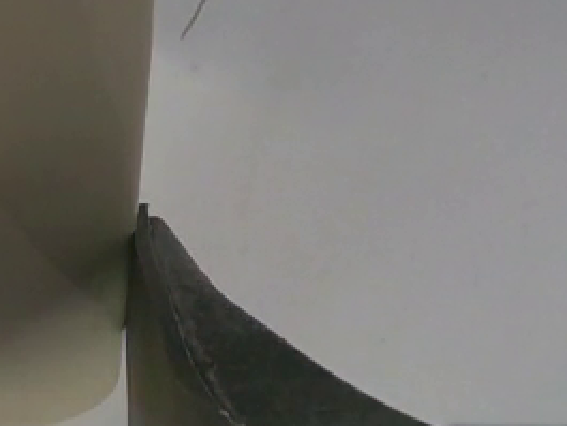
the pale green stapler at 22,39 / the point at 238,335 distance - 42 millimeters.
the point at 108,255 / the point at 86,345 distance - 16 millimeters.
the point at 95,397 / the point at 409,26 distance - 141 millimeters.
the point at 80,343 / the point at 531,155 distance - 172 millimeters.
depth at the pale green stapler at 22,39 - 104 millimeters.
